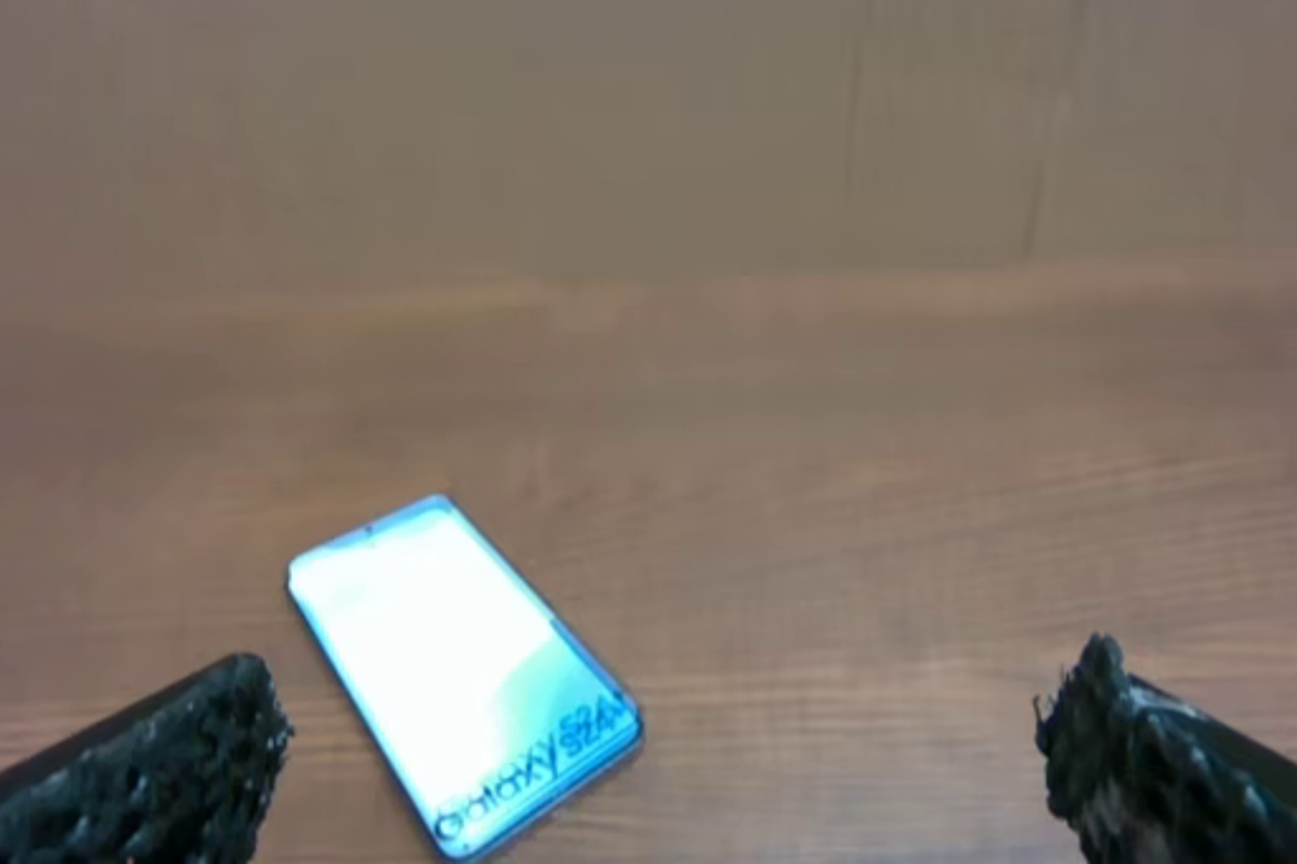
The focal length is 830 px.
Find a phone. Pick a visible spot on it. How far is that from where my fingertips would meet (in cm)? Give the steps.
Where the fingertips would meet: at (673, 700), depth: about 9.5 cm
Phone: at (502, 715), depth: about 27.8 cm
Ahead = object depth - fingertip depth = 27.8 - 9.5 = 18.3 cm
Right of the fingertips: about -6.0 cm
Down from the fingertips: about 7.0 cm
Distance = sqrt(ahead^2 + right^2 + down^2) = sqrt(18.3^2 + (-6.0)^2 + 7.0^2) = 20.5 cm
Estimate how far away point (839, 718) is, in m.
0.286
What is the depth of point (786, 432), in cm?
43.9
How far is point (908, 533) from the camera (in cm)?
36.7
